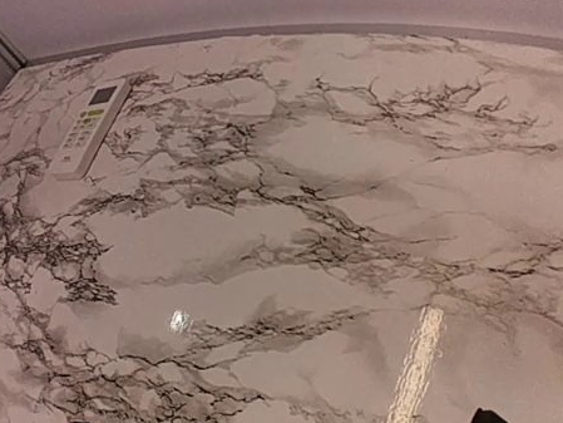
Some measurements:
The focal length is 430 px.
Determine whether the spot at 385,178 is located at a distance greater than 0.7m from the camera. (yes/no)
no
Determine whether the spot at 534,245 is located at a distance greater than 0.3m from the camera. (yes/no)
no
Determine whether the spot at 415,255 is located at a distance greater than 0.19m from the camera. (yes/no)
yes
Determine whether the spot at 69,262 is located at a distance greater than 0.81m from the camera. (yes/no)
no
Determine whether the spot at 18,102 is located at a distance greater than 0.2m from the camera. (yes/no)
yes
